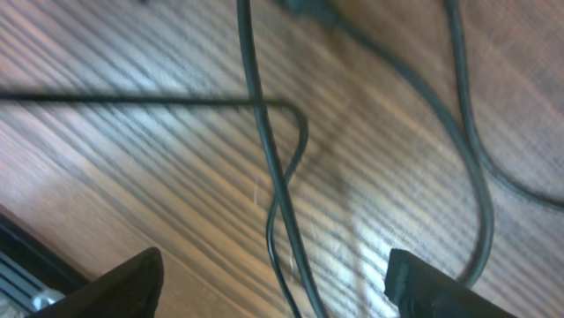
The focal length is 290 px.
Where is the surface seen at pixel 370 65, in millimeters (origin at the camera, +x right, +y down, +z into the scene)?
(34, -34, 105)

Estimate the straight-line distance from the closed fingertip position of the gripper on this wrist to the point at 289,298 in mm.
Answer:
79

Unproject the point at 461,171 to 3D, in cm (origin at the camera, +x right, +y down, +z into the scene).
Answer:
(7.1, 0.5, 11.0)

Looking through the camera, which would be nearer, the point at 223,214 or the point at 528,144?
the point at 528,144

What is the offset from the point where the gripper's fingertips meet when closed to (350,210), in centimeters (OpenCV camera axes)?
(3.3, -1.1, 3.5)

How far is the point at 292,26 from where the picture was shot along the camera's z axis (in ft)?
0.353

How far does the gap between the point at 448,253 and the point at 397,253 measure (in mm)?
50

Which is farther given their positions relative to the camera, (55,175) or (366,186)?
(55,175)

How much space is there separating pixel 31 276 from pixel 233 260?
0.166 m

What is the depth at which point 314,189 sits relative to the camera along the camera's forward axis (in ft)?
0.430

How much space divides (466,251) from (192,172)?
132mm

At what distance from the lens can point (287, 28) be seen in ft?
0.355

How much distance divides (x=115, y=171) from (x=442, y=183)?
0.166 m

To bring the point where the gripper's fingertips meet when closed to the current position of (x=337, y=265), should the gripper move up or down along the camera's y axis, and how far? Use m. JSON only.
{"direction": "down", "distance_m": 0.019}

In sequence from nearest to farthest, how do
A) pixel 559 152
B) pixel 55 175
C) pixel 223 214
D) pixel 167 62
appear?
pixel 559 152
pixel 167 62
pixel 223 214
pixel 55 175

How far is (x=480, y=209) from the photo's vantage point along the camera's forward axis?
113 mm

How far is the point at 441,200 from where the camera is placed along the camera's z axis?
0.117m

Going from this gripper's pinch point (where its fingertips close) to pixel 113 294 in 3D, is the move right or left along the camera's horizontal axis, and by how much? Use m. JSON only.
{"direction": "left", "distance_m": 0.039}

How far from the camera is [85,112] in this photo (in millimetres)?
152

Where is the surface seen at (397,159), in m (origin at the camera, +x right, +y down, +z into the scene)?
(0.048, 0.000, 0.115)

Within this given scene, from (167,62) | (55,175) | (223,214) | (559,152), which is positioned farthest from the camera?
(55,175)

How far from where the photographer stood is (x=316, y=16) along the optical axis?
0.104m

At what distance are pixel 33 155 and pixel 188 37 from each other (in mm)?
137

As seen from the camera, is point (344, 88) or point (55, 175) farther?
point (55, 175)

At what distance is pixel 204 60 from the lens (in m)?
0.122

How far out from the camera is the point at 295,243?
145 mm

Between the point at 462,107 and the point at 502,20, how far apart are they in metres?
0.028
